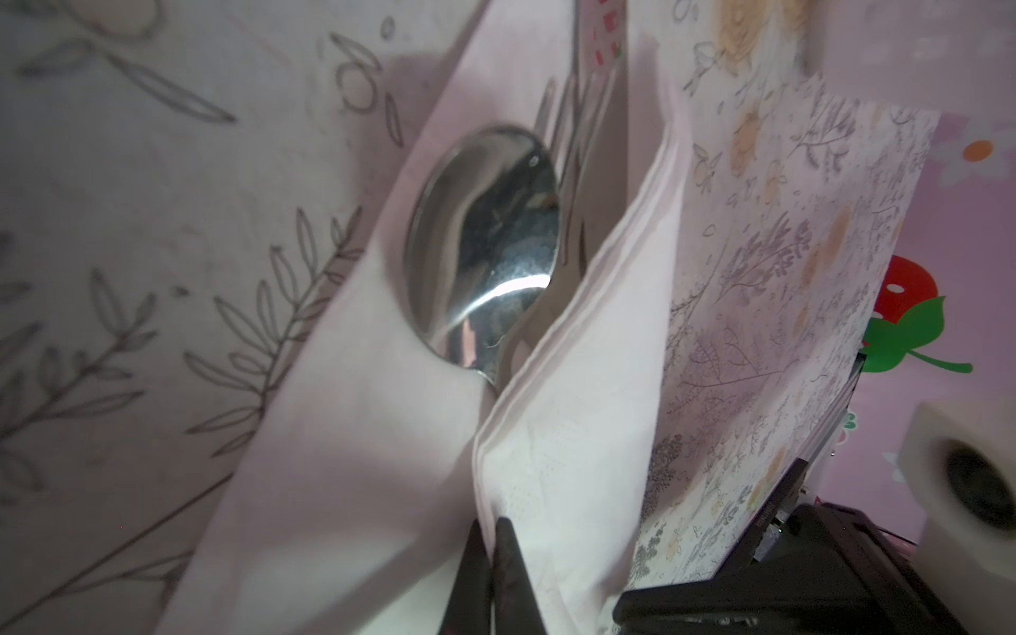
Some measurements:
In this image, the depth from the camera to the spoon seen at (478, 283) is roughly three inches.
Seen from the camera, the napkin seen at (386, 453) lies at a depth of three inches.
